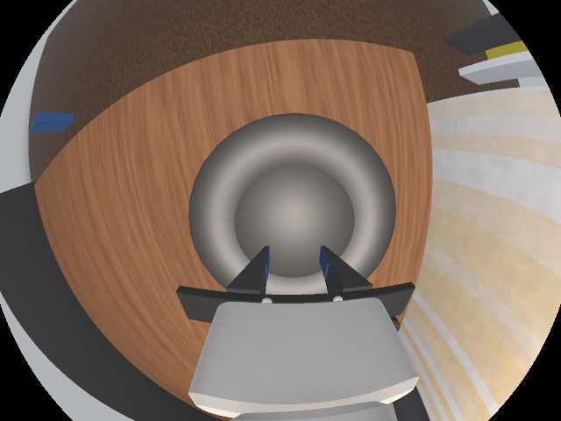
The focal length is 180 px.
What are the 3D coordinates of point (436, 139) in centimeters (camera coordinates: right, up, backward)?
(50.4, 23.2, -41.3)

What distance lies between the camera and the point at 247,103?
6.45 inches

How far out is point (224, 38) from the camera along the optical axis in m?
0.801

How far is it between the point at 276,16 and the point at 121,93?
4.305ft

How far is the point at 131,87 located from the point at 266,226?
5.374 feet

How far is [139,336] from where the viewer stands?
0.295 m

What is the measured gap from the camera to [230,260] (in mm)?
205

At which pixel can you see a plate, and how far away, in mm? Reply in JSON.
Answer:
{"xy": [292, 202], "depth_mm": 191}

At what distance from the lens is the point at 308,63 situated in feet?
0.493

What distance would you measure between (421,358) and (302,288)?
87.1cm

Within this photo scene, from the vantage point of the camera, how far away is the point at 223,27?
76.8cm

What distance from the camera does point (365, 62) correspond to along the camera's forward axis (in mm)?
146

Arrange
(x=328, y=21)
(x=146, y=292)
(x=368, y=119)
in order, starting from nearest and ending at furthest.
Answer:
(x=368, y=119)
(x=146, y=292)
(x=328, y=21)

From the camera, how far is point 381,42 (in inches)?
30.94

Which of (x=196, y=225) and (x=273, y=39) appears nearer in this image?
(x=196, y=225)

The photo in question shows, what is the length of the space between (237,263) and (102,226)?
24.8 centimetres

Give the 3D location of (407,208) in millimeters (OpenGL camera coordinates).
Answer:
(163, 3, -198)

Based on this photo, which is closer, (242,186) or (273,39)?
(242,186)
